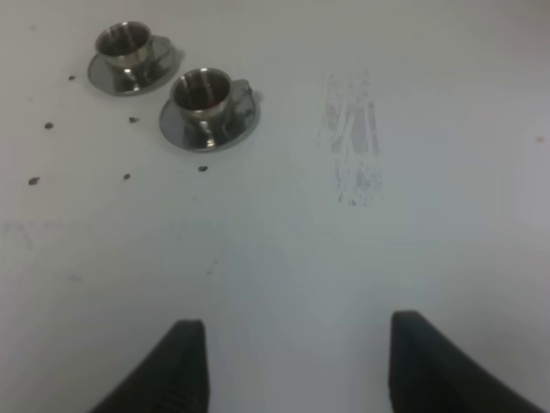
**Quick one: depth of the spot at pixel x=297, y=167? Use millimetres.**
452 millimetres

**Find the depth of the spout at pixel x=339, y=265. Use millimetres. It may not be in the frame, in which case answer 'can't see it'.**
can't see it

